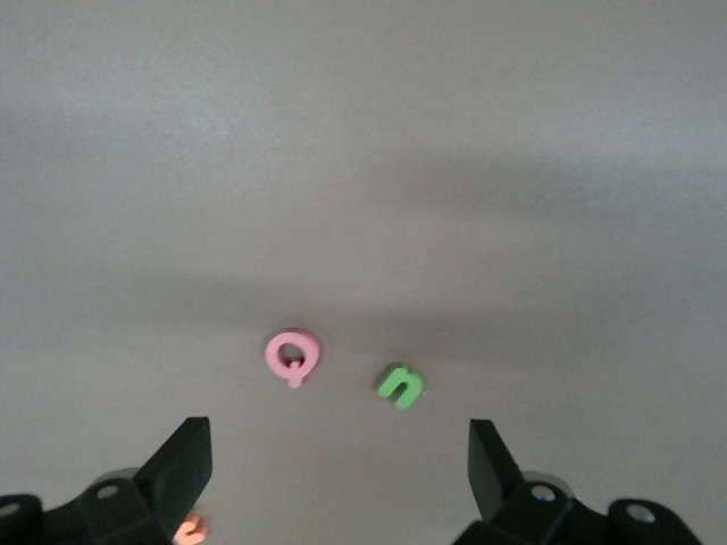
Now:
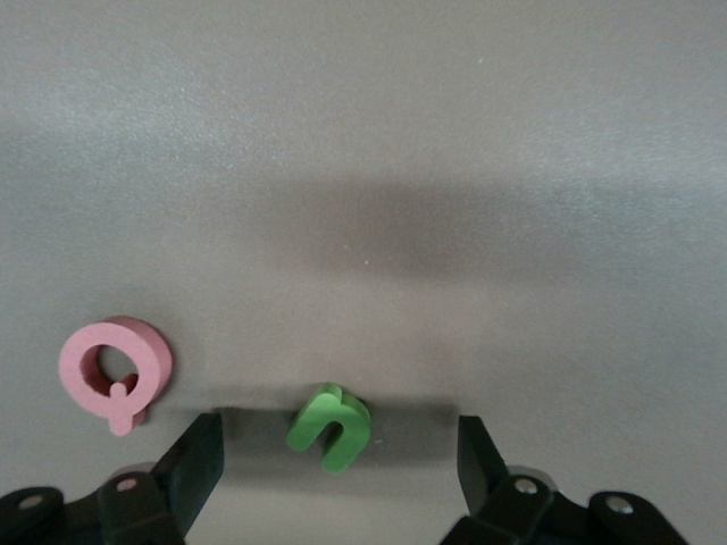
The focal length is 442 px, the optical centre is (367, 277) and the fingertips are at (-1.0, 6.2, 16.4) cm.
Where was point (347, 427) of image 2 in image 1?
[410, 384]
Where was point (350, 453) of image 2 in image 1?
[411, 397]
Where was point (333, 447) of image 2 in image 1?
[402, 395]
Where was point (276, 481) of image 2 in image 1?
[370, 413]
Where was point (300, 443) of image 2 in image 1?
[384, 393]
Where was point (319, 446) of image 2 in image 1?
[394, 395]
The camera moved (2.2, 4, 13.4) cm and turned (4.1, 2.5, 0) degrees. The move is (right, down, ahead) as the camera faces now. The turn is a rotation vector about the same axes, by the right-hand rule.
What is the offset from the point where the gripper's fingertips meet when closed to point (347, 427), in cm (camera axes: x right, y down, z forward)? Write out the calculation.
In image 1: (410, 384)
Lens distortion: small
Without the rotation = (410, 384) rotated by (-4.1, -2.5, 0) degrees = (391, 418)
Parallax in x = 391 − 347 = 44 px
Pixels from centre = 391 − 367 = 24 px
Depth = (focal length × move right − pixels from centre × move ahead) / parallax = (442 × 2.2 − 24 × 13.4) / 44 = (972.4 − 321.6) / 44 = 650.8 / 44 = 14.8 cm
Right of the camera = (x − centre x) × depth / focal length = (347 − 367) × 14.8 / 442 = -0.7 cm
Down from the camera = (y − centre y) × depth / focal length = (427 − 277) × 14.8 / 442 = 5.0 cm
From the fingertips = (right, down, depth) − fingertips = (-0.7, 5.0, 14.8) − (-1.0, 6.2, 16.4) = (0.3, -1.2, -1.6) cm
Is that point where the fingertips would close? maybe
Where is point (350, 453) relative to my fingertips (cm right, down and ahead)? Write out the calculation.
In image 1: (411, 397)
Lens distortion: small
Without the rotation = (411, 397) rotated by (-4.1, -2.5, 0) degrees = (392, 431)
Parallax in x = 392 − 350 = 42 px
Pixels from centre = 392 − 367 = 25 px
Depth = (focal length × move right − pixels from centre × move ahead) / parallax = (442 × 2.2 − 25 × 13.4) / 42 = (972.4 − 335) / 42 = 637.4 / 42 = 15.2 cm
Right of the camera = (x − centre x) × depth / focal length = (350 − 367) × 15.2 / 442 = -0.6 cm
Down from the camera = (y − centre y) × depth / focal length = (453 − 277) × 15.2 / 442 = 6.1 cm
From the fingertips = (right, down, depth) − fingertips = (-0.6, 6.1, 15.2) − (-1.0, 6.2, 16.4) = (0.4, -0.1, -1.2) cm
Is that point where the fingertips would close? yes
